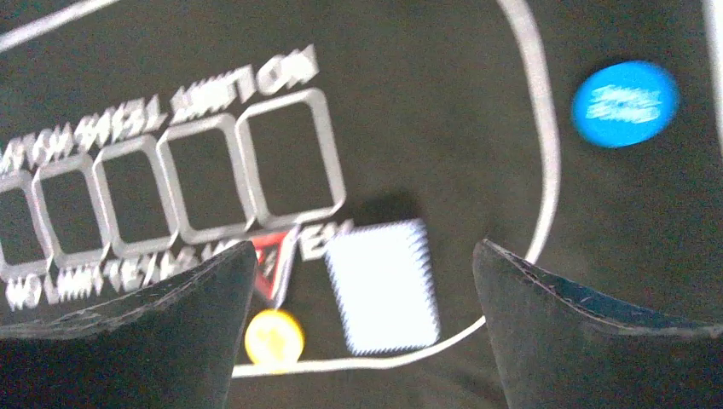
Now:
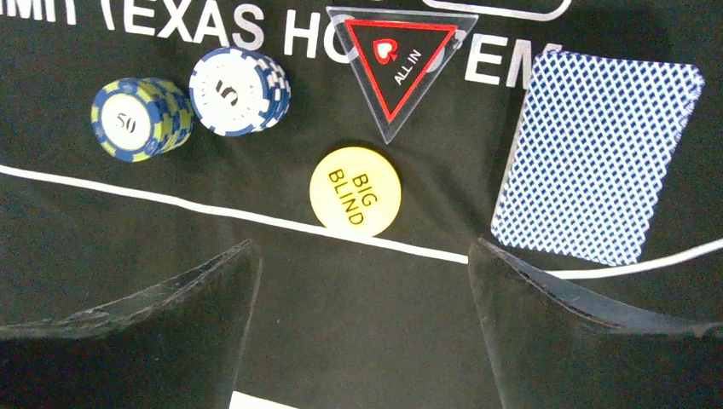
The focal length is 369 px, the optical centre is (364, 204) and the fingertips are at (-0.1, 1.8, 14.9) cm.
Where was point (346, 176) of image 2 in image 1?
[265, 332]
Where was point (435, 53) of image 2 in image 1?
[281, 252]
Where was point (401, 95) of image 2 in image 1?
[273, 279]
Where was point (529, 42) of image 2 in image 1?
[335, 222]
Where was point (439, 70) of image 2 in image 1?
[290, 257]
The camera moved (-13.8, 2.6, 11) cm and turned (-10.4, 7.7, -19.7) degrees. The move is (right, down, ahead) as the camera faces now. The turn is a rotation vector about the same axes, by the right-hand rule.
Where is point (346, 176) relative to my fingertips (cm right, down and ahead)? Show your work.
Same point in image 1: (265, 332)
Lens distortion: small
Corrected for the turn = (265, 332) rotated by (10.4, -7.7, 19.7) degrees = (188, 217)
Parallax in x = 188 - 346 = -158 px
Pixels from centre = 188 - 364 = -176 px
Depth = (focal length * move right - pixels from centre * move ahead) / parallax = (369 * (-13.8) - (-176) * 11) / (-158) = (-5092.2 - (-1936)) / (-158) = -3156.2 / (-158) = 20.0 cm
Right of the camera = (x - centre x) * depth / focal length = (346 - 364) * 20.0 / 369 = -1.0 cm
Down from the camera = (y - centre y) * depth / focal length = (176 - 204) * 20.0 / 369 = -1.5 cm
Offset = (right, down, depth) - fingertips = (-1.0, -1.5, 20.0) - (-0.1, 1.8, 14.9) = (-0.9, -3.3, 5.1) cm
Between the fingers? no
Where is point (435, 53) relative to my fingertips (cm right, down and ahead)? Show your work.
Same point in image 1: (281, 252)
Lens distortion: small
Corrected for the turn = (281, 252) rotated by (10.4, -7.7, 19.7) degrees = (227, 146)
Parallax in x = 227 - 435 = -208 px
Pixels from centre = 227 - 364 = -137 px
Depth = (focal length * move right - pixels from centre * move ahead) / parallax = (369 * (-13.8) - (-137) * 11) / (-208) = (-5092.2 - (-1507)) / (-208) = -3585.2 / (-208) = 17.2 cm
Right of the camera = (x - centre x) * depth / focal length = (435 - 364) * 17.2 / 369 = 3.3 cm
Down from the camera = (y - centre y) * depth / focal length = (53 - 204) * 17.2 / 369 = -7.0 cm
Offset = (right, down, depth) - fingertips = (3.3, -7.0, 17.2) - (-0.1, 1.8, 14.9) = (3.4, -8.8, 2.3) cm
Between the fingers? no
